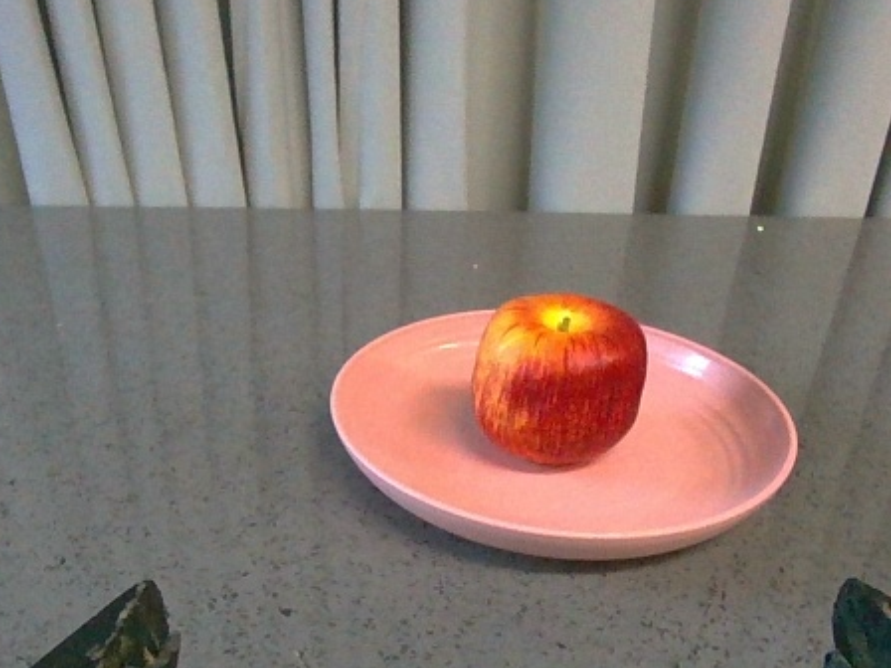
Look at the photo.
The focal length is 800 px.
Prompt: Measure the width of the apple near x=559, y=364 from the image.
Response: 2.7 inches.

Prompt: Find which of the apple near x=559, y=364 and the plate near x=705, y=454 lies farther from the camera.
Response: The plate.

